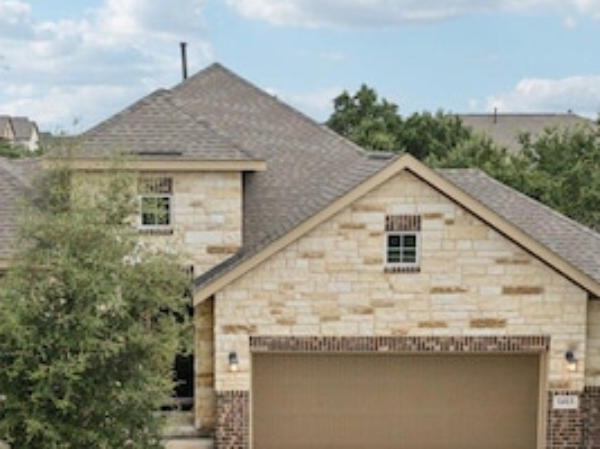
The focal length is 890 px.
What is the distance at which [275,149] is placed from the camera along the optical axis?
20078 millimetres

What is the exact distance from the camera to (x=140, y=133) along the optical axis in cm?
1629

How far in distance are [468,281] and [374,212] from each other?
6.33 ft

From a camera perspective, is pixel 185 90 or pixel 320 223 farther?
pixel 185 90

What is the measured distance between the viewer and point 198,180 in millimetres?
16056

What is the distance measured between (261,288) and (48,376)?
6313 millimetres

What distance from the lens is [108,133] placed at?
644 inches

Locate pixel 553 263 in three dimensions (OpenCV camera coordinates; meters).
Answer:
(4.08, 0.66, 14.62)

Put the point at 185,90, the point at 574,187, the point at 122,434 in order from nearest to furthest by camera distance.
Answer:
the point at 122,434 < the point at 185,90 < the point at 574,187

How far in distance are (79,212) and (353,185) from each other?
6690 millimetres

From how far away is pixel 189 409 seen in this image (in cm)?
1581

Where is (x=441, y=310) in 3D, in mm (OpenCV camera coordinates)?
(2310, 1440, 14716)

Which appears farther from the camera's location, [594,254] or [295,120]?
[295,120]

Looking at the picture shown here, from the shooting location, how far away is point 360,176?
16.8m

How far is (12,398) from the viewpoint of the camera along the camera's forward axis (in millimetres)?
8830

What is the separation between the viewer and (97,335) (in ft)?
28.8

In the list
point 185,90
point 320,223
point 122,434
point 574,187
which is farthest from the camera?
point 574,187

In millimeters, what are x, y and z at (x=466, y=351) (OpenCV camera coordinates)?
(2748, 2128, 14854)

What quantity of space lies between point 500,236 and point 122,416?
25.4 feet

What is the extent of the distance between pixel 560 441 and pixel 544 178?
1469 centimetres

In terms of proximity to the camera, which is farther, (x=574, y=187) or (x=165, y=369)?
(x=574, y=187)

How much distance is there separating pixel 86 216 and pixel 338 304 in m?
6.52

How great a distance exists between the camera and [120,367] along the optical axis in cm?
909
